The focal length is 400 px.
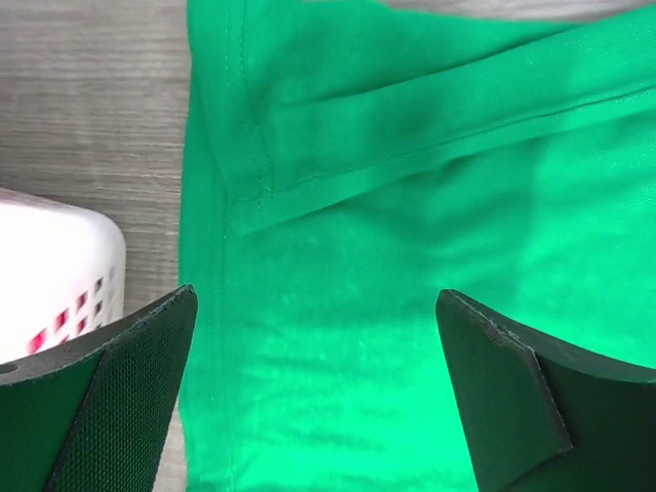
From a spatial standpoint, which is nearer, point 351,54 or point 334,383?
point 351,54

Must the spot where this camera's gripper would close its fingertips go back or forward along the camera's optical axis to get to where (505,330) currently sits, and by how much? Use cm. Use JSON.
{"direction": "back", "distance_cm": 4.7}

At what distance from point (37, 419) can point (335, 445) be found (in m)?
0.165

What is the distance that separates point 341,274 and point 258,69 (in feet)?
0.295

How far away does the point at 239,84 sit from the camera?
0.157 m

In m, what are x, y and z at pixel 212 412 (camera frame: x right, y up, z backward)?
(-0.061, -0.086, -0.210)

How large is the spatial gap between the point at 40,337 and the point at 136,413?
0.045m

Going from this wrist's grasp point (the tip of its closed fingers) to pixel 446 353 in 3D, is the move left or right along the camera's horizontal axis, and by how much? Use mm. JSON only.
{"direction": "right", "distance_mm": 45}

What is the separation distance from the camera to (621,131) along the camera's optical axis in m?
0.144

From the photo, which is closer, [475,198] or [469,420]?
[469,420]

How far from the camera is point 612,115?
0.143 m

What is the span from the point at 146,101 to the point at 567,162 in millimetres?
172

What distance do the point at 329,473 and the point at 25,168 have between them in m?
0.214

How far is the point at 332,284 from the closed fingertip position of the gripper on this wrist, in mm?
31

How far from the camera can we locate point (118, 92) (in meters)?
0.172

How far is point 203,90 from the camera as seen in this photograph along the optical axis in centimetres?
16.1

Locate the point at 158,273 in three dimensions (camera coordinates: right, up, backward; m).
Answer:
(-0.083, -0.012, -0.194)

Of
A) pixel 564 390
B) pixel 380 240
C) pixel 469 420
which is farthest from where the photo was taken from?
pixel 380 240

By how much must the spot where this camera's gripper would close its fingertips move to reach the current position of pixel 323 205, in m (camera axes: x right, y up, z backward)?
(0.001, 0.036, -0.019)

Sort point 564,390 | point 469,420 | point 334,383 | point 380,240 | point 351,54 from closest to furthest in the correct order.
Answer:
1. point 564,390
2. point 469,420
3. point 351,54
4. point 380,240
5. point 334,383

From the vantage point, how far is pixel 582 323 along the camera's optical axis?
16.6 centimetres

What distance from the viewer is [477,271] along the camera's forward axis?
16.7 cm

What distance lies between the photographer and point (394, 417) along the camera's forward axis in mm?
194

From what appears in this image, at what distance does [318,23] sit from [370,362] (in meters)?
0.144

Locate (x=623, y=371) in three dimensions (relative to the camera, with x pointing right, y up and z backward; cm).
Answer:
(5.4, -2.2, -7.2)

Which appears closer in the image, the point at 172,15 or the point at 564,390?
the point at 564,390

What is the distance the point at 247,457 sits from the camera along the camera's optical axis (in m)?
0.216
